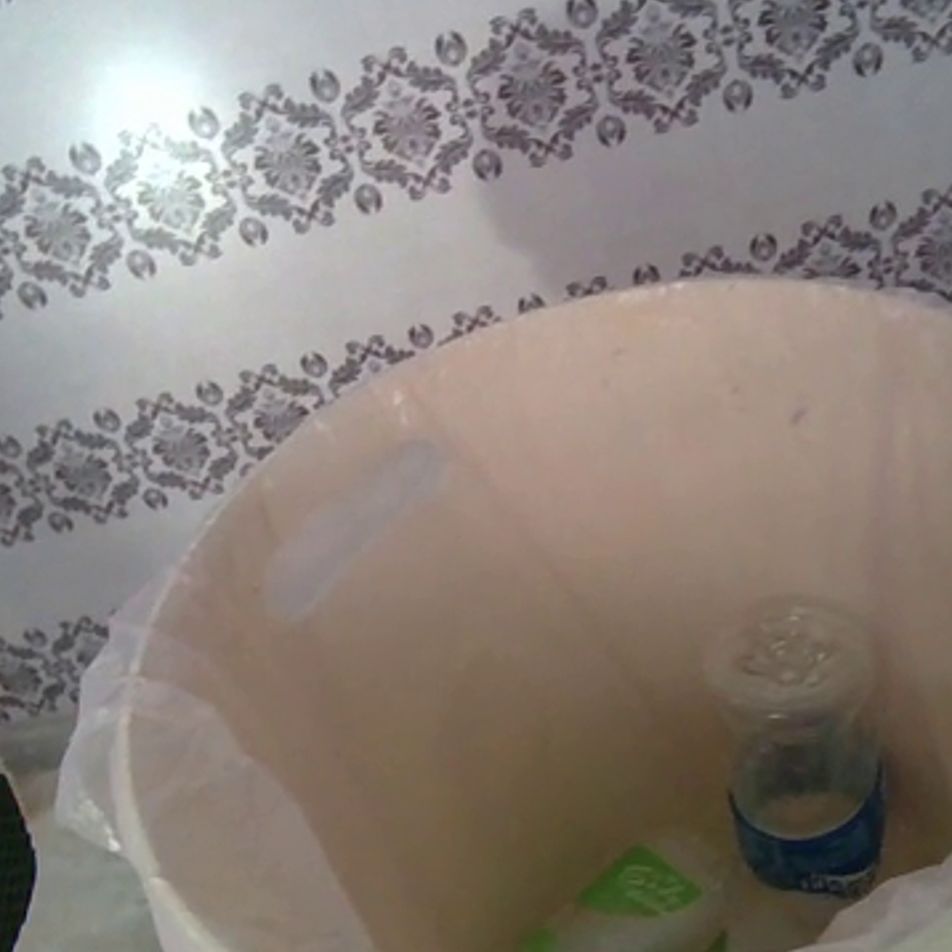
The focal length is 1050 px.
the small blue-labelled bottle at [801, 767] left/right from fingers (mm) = 103 to the right
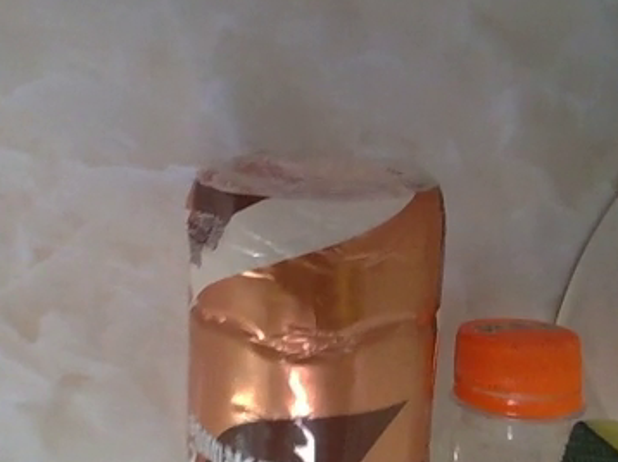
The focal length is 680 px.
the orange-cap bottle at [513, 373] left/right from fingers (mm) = 61 to the right
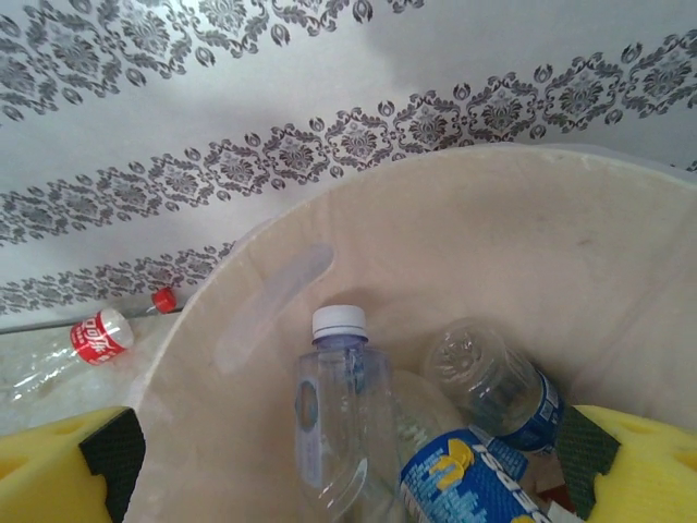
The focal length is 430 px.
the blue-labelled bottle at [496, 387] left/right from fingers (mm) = 104 to the right
